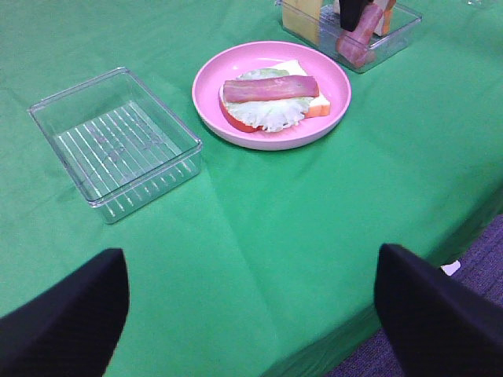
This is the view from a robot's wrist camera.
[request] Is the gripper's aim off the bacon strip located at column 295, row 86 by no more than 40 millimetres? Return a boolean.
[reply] False
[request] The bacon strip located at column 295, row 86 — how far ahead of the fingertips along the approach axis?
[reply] 417 millimetres.
